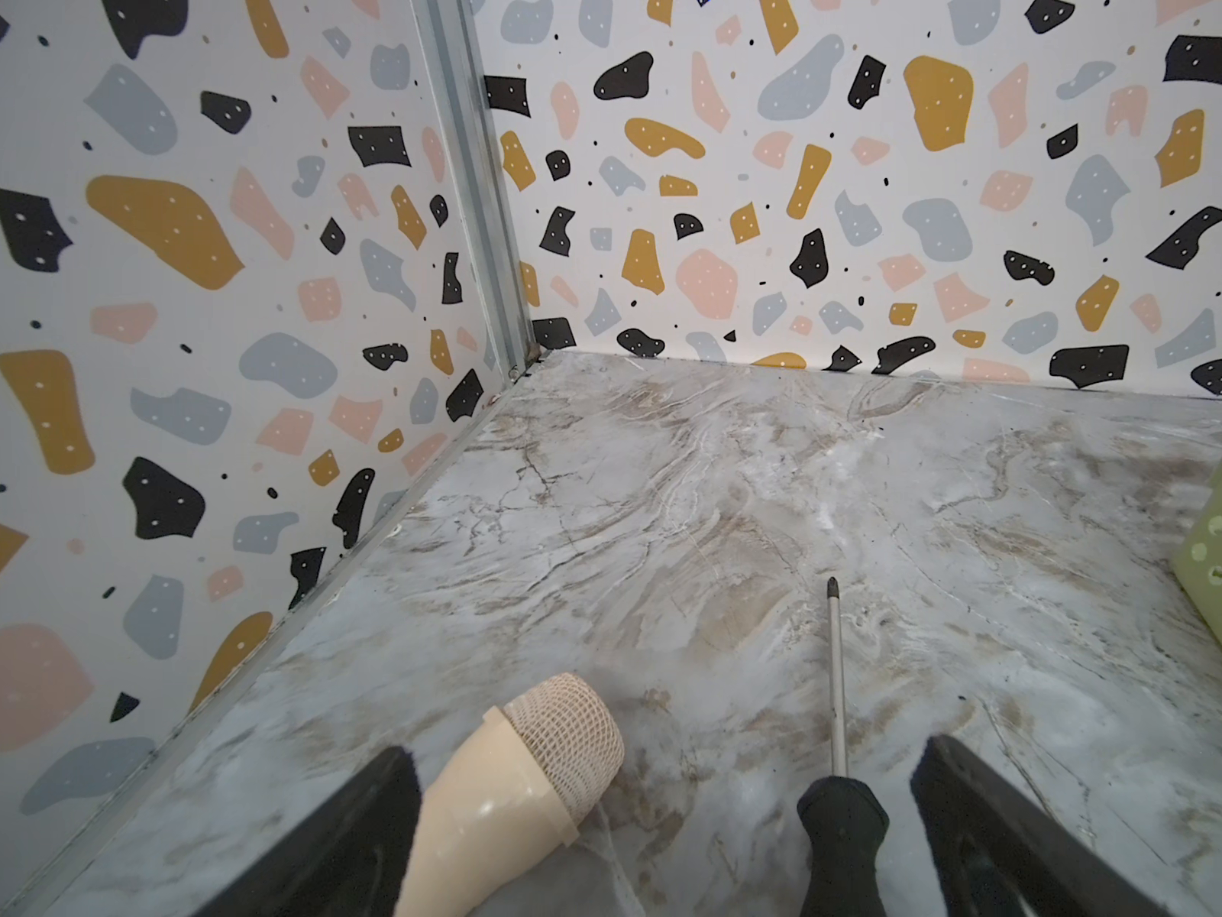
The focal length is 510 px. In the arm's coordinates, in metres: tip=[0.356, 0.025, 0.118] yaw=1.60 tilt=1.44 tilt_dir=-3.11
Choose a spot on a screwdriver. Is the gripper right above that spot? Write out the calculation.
Screwdriver: at (838, 749)
Spot straight below the gripper: below the image
Error right in the image ~ 0.062 m
Error up in the image ~ 0.058 m
Image right, in the arm's axes = (cos(yaw), sin(yaw)) = (cos(1.60), sin(1.60)) = (-0.029, 1.000)
Image up, in the arm's axes = (-sin(yaw), cos(yaw)) = (-1.000, -0.029)
Move = error right * image right + error up * image up = 0.062 * (-0.029, 1.000) + 0.058 * (-1.000, -0.029) = (-0.060, 0.060) m
Goal = tip + move = (0.356, 0.025) + (-0.060, 0.060) = (0.296, 0.085) m
Distance to move = sqrt((-0.060)**2 + 0.060**2) = 0.085 m
Lined up (within 0.02 m)? 0.085 >= 0.02, so no
